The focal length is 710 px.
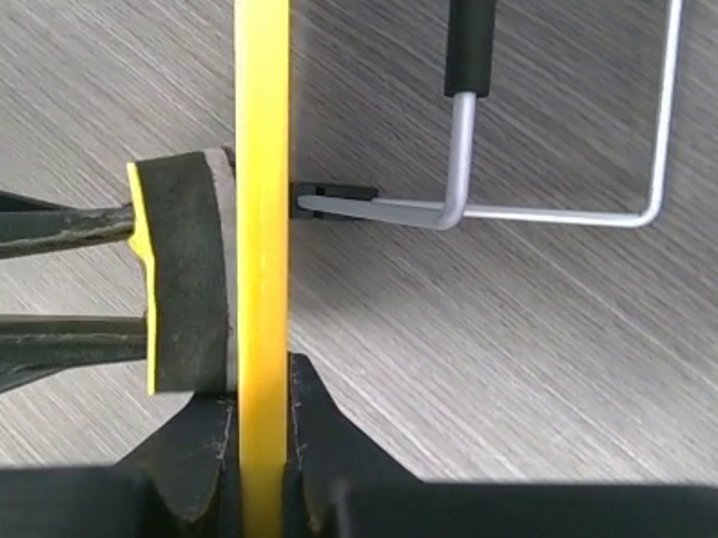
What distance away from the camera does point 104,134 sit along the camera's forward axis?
325 mm

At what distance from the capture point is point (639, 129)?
0.258m

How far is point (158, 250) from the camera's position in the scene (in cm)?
12.0

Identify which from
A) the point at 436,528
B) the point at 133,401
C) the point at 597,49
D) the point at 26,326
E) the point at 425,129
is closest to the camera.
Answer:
the point at 436,528

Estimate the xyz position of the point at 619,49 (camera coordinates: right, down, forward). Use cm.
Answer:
(9.0, -7.6, 25.7)

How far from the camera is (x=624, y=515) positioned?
1.55 inches

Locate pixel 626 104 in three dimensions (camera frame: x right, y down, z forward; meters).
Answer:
(0.092, -0.057, 0.258)

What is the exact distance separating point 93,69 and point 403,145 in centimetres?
15.4

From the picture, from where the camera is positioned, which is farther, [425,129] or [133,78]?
[133,78]

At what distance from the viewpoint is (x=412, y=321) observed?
0.951 feet

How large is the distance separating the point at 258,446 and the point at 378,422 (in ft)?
0.676

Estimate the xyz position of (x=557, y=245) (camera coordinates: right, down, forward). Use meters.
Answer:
(0.072, -0.009, 0.270)

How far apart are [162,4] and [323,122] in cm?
9.4

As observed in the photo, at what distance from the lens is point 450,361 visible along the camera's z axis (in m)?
0.287

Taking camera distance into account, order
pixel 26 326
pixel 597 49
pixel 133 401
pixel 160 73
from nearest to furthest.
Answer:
1. pixel 26 326
2. pixel 597 49
3. pixel 160 73
4. pixel 133 401

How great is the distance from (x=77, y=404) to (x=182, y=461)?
0.284 m

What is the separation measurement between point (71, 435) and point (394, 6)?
258 millimetres

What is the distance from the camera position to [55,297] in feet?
1.128

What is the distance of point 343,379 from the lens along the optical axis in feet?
0.988

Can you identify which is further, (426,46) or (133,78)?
(133,78)

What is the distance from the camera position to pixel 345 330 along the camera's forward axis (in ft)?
0.981

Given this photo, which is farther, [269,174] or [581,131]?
[581,131]

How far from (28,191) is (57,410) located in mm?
114
